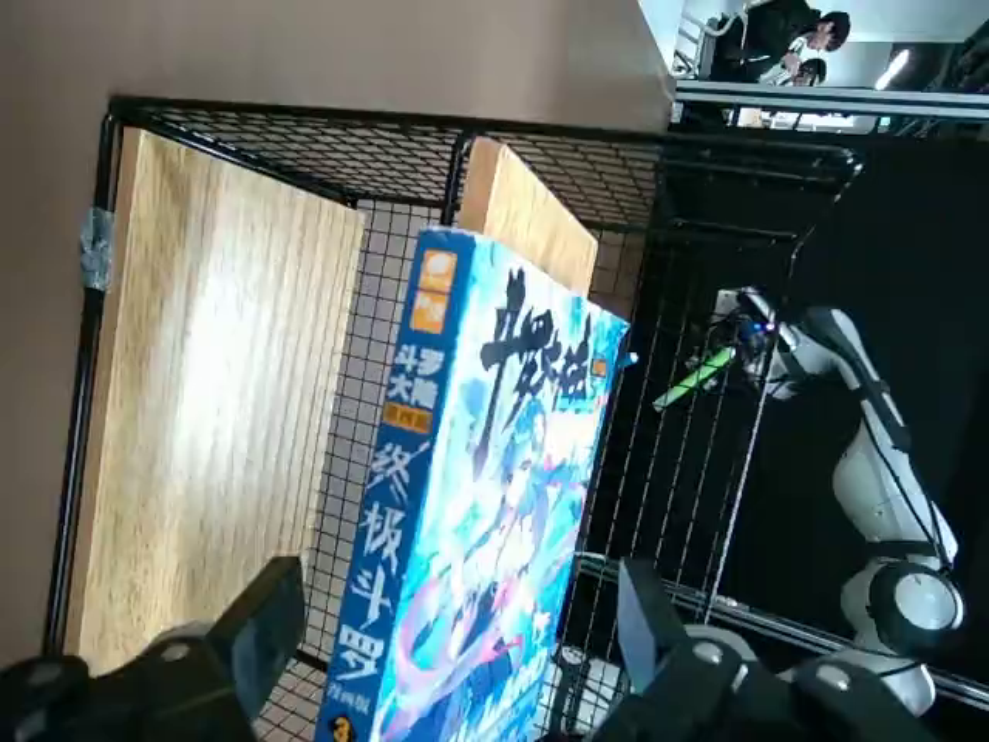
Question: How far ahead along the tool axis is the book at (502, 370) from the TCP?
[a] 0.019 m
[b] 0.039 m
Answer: a

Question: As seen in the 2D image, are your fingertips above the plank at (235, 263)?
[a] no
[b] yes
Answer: a

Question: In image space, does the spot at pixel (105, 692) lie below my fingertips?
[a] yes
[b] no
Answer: a

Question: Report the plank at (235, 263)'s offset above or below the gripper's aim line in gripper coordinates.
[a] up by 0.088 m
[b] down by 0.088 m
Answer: a

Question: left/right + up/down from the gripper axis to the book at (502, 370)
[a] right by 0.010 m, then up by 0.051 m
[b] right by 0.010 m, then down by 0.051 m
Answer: a

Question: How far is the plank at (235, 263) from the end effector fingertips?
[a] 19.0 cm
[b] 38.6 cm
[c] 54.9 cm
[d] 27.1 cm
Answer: a

